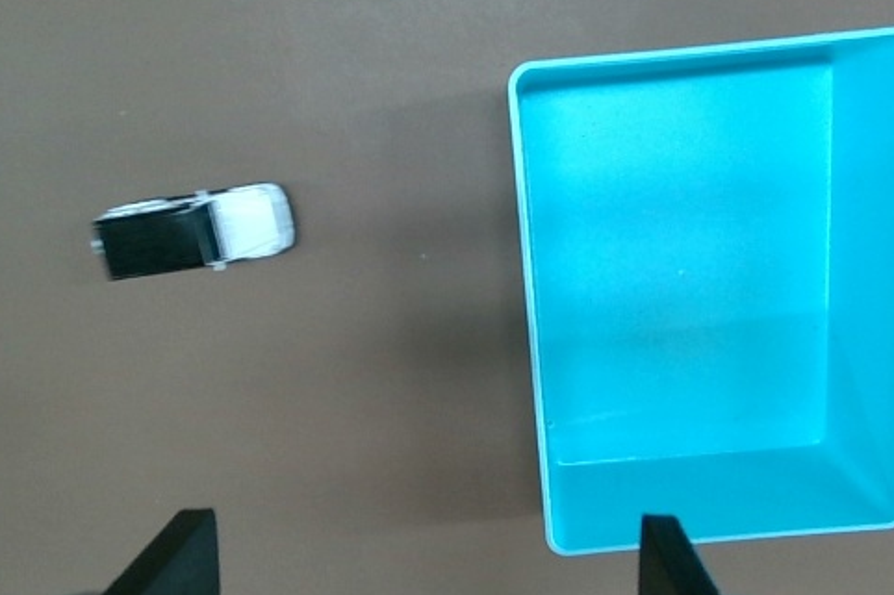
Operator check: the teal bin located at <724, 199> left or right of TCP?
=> Right, that's it.
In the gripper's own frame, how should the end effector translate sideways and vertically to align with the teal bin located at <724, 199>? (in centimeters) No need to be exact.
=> It's 19 cm right and 7 cm up.
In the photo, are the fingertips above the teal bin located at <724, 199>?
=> No.
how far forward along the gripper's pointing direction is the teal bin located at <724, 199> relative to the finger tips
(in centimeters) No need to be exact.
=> 37 cm more.
